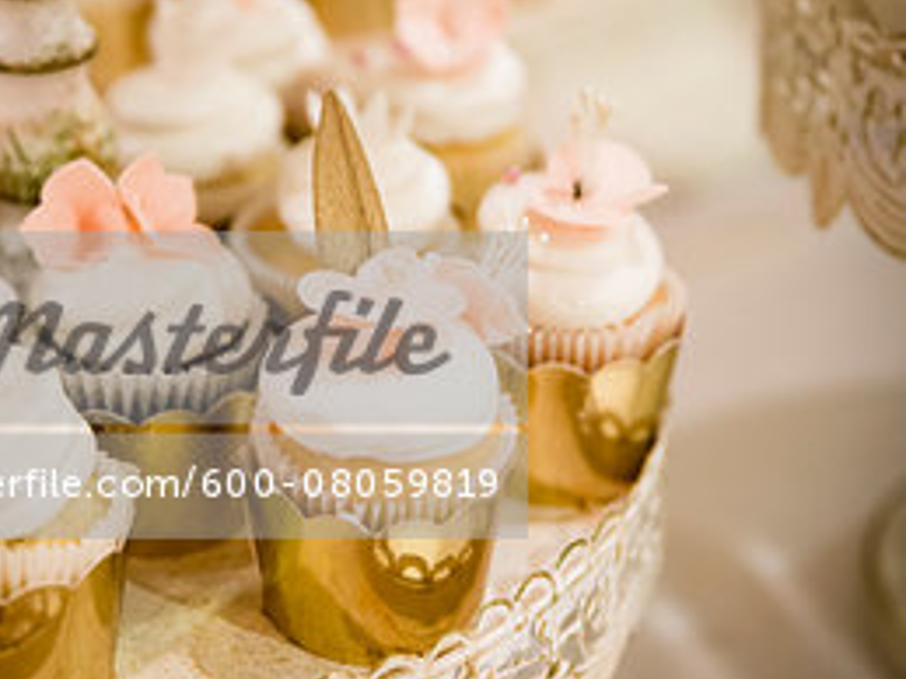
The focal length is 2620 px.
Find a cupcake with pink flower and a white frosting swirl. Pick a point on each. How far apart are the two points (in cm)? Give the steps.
Cupcake with pink flower: at (589, 313), depth ~ 70.9 cm
White frosting swirl: at (386, 404), depth ~ 65.3 cm
Offset across the image ~ 5.9 cm
Depth offset = 70.9 - 65.3 = 5.6 cm
Straight-line distance = sqrt(offset across the image**2 + depth offset**2) = sqrt(5.9**2 + 5.6**2) = 8.1 cm
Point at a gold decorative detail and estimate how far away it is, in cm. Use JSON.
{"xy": [344, 190], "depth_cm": 68.3}
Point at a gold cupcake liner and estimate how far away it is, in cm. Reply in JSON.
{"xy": [369, 565], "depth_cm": 66.3}
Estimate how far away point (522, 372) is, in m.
0.709
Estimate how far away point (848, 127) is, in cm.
76.4
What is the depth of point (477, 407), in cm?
66.2
